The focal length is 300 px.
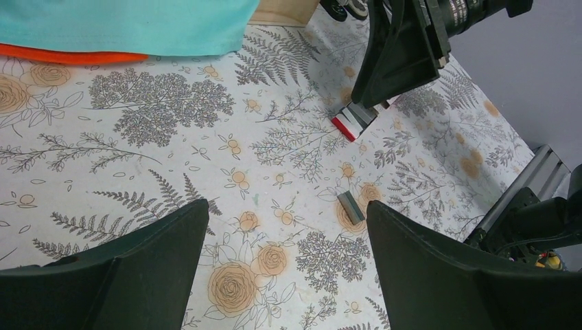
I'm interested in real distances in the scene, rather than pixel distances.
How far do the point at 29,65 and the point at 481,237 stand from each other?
0.53m

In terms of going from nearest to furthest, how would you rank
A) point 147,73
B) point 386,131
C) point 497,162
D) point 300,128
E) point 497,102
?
point 147,73, point 300,128, point 386,131, point 497,162, point 497,102

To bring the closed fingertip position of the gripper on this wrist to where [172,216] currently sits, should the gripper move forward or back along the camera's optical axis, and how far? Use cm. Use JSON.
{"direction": "back", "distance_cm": 3.4}

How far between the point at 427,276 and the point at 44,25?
332mm

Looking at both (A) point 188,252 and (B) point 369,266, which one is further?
(B) point 369,266

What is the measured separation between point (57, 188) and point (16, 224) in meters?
0.03

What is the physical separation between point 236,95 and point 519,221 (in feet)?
1.37

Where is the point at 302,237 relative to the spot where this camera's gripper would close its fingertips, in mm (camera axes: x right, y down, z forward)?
(12, 47, 132)

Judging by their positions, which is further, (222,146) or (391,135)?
(391,135)

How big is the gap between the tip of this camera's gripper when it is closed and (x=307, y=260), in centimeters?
14.1

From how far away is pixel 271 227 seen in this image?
272mm

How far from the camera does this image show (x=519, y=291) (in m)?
0.05

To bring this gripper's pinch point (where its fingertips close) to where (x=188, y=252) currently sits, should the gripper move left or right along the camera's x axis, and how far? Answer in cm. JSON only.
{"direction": "left", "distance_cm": 4.1}

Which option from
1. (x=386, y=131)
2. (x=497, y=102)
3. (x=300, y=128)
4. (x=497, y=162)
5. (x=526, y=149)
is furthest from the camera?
(x=497, y=102)

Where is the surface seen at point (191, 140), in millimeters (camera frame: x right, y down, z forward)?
(-95, -26, 278)

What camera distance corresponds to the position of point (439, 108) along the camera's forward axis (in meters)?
0.50

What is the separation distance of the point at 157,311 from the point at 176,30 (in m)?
0.28

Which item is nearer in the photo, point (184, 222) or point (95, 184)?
point (184, 222)

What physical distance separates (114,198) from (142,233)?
15.8cm

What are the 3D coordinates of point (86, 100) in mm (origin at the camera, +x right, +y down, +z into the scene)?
(-179, -59, 253)

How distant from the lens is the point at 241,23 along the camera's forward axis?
335mm

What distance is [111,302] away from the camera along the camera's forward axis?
0.07m

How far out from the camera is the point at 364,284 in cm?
28.7

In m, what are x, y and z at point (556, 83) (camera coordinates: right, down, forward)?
(0.522, -0.167, 0.577)

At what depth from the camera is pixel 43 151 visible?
0.725 ft

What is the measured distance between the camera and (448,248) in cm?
8.6

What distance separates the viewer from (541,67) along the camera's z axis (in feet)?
1.91
